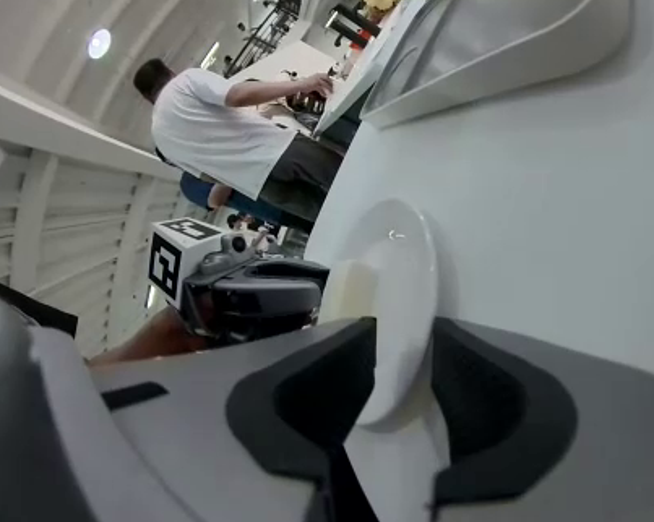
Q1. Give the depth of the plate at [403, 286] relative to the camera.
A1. 6.0 in.

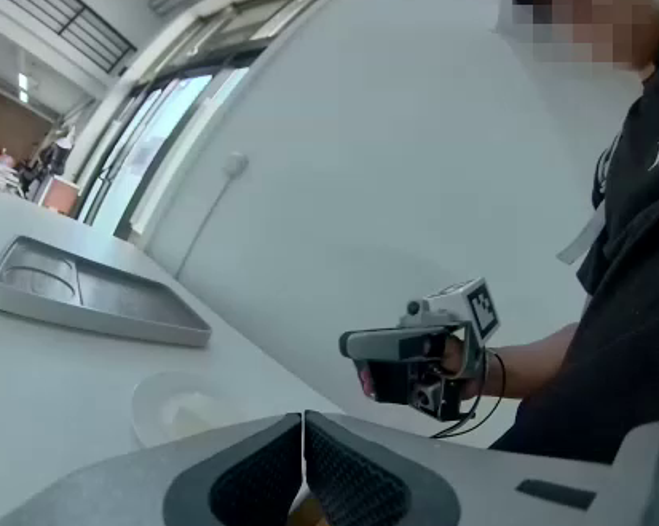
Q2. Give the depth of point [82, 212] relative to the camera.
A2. 79.2 in.

